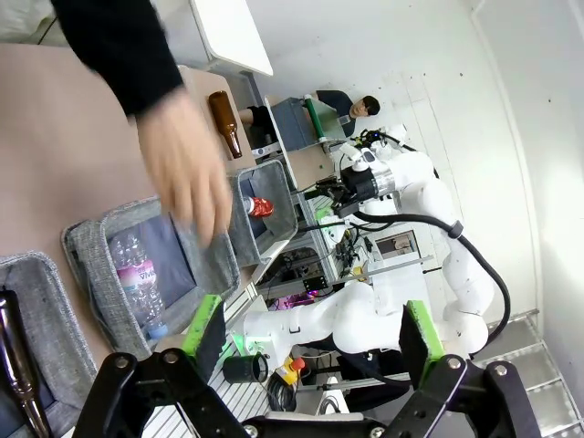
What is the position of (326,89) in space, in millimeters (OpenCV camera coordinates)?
(335, -1305, 3038)

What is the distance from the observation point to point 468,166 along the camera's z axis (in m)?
2.871

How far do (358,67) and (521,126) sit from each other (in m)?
1.678

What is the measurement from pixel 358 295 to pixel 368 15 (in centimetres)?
299.3

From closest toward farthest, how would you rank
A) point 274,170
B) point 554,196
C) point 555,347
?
point 274,170
point 554,196
point 555,347

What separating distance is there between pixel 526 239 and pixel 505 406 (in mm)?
3611

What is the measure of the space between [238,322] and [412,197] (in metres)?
0.612

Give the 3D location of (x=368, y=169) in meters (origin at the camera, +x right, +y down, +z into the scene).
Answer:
(0.185, -0.133, 0.782)

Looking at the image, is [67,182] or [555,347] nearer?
[67,182]

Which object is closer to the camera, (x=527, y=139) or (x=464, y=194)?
(x=527, y=139)

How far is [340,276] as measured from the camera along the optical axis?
217.8 centimetres

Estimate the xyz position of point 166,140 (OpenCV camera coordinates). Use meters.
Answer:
(-0.132, -0.088, 0.324)

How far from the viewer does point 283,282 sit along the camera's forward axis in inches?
89.41

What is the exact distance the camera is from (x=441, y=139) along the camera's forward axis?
114.34 inches

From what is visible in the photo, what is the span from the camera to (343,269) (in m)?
2.283

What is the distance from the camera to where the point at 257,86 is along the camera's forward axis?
11.252ft

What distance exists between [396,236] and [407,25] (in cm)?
208.7

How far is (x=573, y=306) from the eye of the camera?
6.644 ft

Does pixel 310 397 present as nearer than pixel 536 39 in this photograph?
Yes

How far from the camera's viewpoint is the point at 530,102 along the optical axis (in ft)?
6.738

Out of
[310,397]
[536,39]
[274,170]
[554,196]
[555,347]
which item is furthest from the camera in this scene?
[555,347]

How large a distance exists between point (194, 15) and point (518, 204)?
3.197 metres

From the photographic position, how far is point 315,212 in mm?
2168
